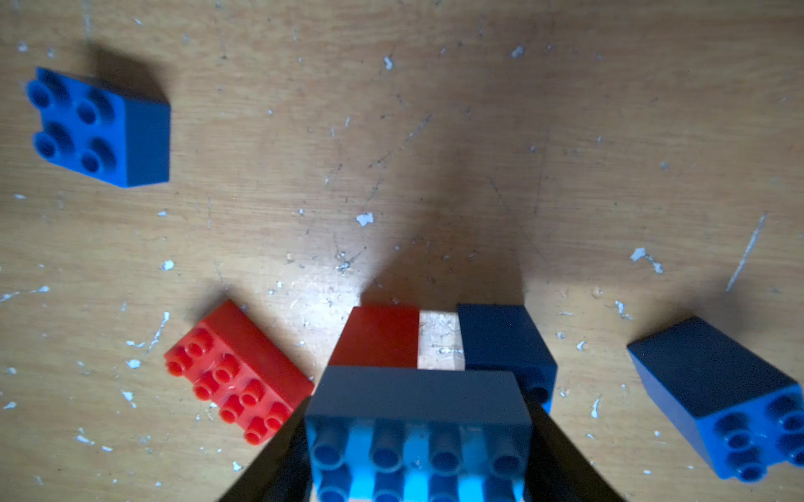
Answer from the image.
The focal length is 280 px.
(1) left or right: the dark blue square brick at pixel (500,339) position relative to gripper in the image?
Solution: right
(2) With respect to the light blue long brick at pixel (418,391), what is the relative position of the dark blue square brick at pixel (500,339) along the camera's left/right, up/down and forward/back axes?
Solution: right: 32 mm / up: 4 mm / forward: 30 mm
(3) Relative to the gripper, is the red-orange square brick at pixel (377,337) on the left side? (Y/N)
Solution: Y
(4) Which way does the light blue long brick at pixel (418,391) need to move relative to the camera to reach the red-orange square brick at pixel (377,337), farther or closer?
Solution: farther
